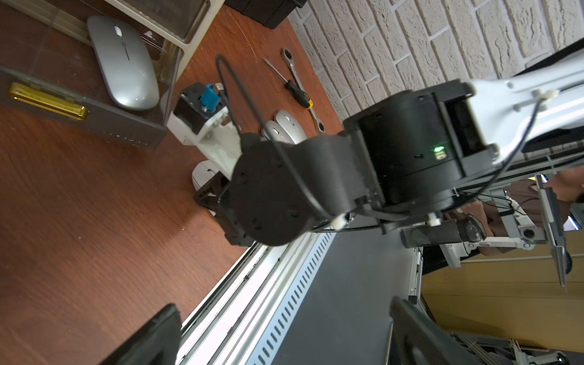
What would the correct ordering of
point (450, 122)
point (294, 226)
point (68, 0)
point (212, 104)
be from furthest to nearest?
1. point (68, 0)
2. point (212, 104)
3. point (450, 122)
4. point (294, 226)

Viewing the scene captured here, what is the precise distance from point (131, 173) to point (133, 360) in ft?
0.84

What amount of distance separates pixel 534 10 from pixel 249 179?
0.70 metres

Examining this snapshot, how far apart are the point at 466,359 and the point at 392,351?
0.63 metres

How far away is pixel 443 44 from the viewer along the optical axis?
549 millimetres

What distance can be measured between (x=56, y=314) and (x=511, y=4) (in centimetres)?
86.3

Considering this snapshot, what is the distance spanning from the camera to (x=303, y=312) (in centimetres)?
40.1

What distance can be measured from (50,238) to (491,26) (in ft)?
2.71

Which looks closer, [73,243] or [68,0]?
[73,243]

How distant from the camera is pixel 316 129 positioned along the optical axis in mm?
593

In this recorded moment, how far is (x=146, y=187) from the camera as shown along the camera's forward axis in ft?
0.90

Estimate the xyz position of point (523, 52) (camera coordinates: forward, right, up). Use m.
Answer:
(0.495, 0.512, 0.269)

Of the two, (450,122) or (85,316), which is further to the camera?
(85,316)

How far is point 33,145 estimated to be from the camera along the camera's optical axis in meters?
0.21

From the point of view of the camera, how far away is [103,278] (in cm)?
22.6

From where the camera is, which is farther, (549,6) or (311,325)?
(549,6)

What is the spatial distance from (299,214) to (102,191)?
0.25 meters

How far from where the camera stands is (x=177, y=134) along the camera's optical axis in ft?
0.66

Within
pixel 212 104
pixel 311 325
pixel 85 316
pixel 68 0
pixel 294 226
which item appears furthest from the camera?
pixel 311 325

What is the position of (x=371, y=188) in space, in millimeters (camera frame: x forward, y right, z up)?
(154, 55, -4)

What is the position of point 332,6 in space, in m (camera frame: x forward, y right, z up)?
(0.616, 0.111, 0.461)

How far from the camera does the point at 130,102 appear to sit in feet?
0.84

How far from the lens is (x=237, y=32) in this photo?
465 mm
